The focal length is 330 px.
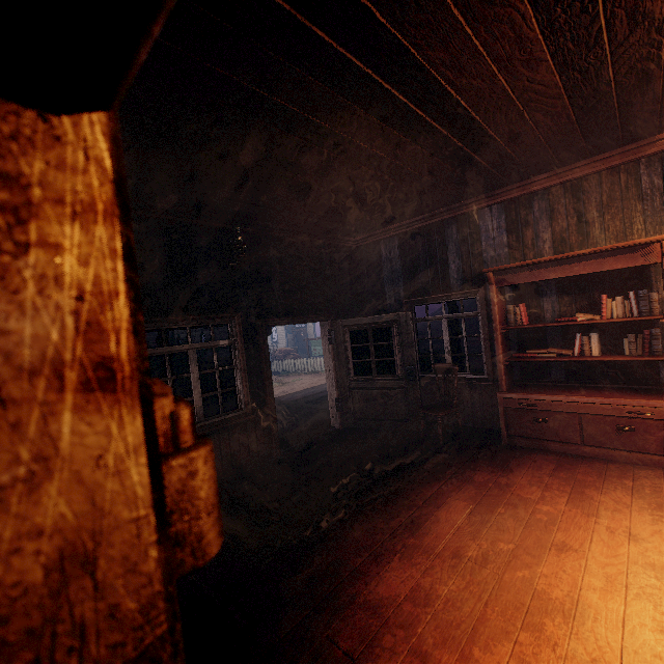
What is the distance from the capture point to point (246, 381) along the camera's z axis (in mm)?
5164

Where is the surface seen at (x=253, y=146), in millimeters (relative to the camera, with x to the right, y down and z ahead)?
(-783, -1851, 3318)

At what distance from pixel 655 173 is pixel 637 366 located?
2455 millimetres

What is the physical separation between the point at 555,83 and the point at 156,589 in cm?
407

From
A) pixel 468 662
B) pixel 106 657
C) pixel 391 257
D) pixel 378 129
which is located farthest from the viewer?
pixel 391 257

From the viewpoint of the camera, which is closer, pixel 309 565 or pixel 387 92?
pixel 387 92

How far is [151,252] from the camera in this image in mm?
4379

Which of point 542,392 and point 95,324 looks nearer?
point 95,324

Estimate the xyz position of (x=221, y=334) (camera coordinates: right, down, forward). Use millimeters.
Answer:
(-11160, 262, 33531)

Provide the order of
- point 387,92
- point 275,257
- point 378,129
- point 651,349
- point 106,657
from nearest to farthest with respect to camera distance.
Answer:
point 106,657, point 387,92, point 378,129, point 651,349, point 275,257

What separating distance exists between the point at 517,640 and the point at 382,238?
6142 mm

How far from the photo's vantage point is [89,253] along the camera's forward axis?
222 millimetres

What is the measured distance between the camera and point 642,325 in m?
4.35

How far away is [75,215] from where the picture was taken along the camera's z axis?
0.22 metres

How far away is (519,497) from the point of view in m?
3.62

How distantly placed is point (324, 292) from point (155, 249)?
3.17 m

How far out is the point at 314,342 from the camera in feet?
78.5

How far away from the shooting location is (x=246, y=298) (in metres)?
5.37

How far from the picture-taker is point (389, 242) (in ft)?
22.5

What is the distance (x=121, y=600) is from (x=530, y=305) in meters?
5.99

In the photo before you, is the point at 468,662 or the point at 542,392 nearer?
the point at 468,662

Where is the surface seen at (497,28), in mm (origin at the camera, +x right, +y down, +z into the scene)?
(1114, -2042, 2234)

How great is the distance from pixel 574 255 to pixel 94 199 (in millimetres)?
5226
